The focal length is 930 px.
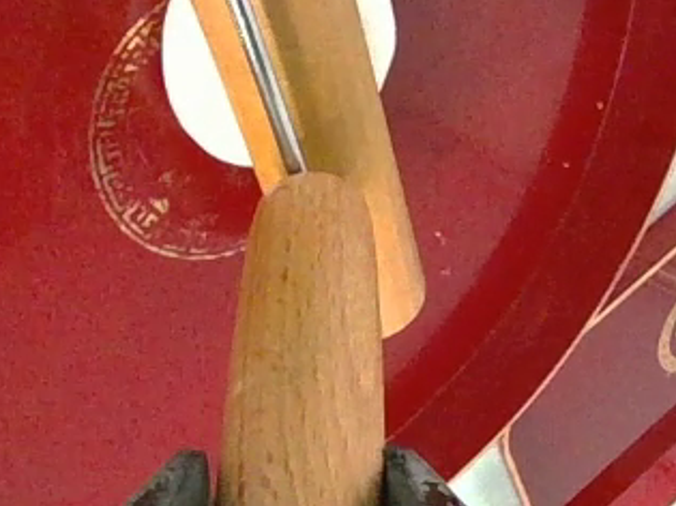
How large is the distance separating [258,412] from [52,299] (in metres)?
0.113

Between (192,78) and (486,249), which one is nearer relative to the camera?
(192,78)

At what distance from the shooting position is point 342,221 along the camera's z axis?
0.162 metres

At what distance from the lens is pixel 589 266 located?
0.310 metres

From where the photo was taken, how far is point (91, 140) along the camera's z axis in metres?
0.212

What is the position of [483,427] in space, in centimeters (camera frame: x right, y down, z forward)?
(4.9, 5.9, 31.0)

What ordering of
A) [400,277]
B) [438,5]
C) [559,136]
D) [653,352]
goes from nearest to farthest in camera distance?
[400,277] < [438,5] < [559,136] < [653,352]

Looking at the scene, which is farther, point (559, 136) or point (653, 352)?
point (653, 352)

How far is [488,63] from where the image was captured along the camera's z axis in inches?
10.77

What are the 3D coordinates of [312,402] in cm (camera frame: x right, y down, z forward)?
(-0.4, 2.1, 12.8)

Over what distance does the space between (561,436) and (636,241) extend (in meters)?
0.124

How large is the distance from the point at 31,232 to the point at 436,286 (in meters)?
0.138

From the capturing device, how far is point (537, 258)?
32.0 cm

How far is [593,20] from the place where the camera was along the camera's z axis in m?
0.290

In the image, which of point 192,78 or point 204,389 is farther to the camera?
point 204,389

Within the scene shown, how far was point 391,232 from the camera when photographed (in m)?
0.201

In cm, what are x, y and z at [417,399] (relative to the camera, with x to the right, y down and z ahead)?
(2.7, 5.1, 31.8)

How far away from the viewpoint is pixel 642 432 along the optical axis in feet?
1.441

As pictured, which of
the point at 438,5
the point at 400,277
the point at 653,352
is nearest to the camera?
the point at 400,277

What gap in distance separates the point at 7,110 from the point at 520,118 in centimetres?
15.7

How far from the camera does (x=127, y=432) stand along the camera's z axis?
0.254 metres

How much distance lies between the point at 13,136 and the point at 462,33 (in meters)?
0.126

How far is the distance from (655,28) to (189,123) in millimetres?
148
